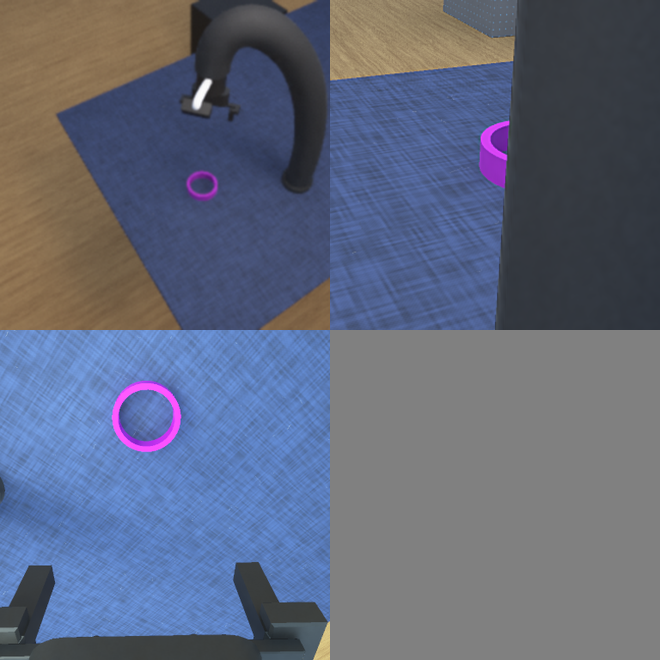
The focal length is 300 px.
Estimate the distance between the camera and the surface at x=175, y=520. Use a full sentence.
Relative to the camera, the surface at x=175, y=520 sits at a depth of 51.0 cm.
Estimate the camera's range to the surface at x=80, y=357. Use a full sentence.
Relative to the camera, the surface at x=80, y=357 sits at a depth of 38.4 cm.
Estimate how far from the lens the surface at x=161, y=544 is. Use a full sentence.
From the look of it, the surface at x=161, y=544 is 53.2 cm from the camera.
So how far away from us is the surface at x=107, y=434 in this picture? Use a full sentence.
The surface at x=107, y=434 has a depth from the camera of 43.3 cm.
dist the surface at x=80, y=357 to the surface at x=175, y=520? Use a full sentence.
The surface at x=80, y=357 and the surface at x=175, y=520 sit about 28.2 cm from each other.
